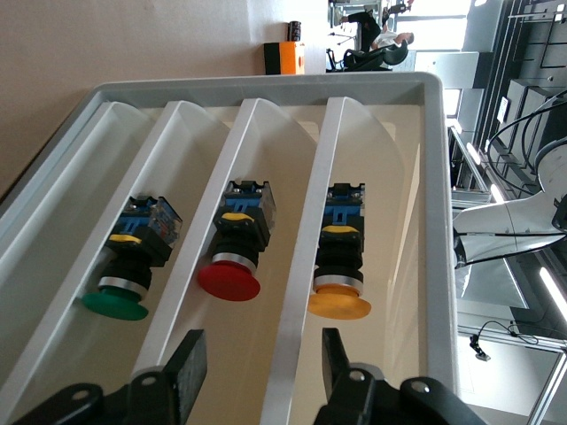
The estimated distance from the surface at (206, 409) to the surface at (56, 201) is 183 millimetres.
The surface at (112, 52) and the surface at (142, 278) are 228 millimetres apart.
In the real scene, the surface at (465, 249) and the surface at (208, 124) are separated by 641 millimetres, point to point.
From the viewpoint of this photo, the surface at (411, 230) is 208 millimetres away.
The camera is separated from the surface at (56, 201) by 252 millimetres.
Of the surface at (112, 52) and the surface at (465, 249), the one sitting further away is the surface at (465, 249).
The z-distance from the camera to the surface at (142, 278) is 215 millimetres.
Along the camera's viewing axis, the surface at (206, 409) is 196 millimetres out.
